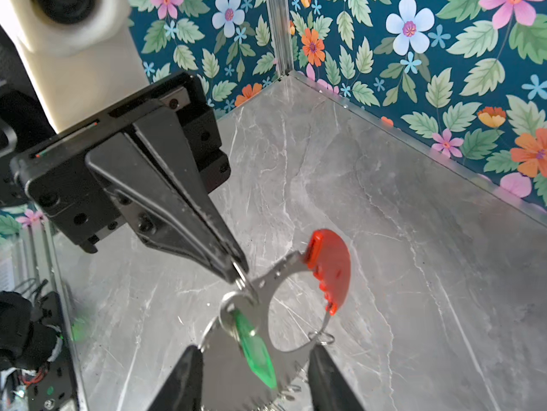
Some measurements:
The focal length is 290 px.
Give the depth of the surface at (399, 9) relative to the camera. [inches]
19.6

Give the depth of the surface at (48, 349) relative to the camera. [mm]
448

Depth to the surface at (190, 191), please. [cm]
12.1

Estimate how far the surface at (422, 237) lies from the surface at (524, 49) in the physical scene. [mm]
274

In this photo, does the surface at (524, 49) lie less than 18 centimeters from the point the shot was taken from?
Nope.

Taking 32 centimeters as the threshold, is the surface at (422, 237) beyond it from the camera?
Yep.

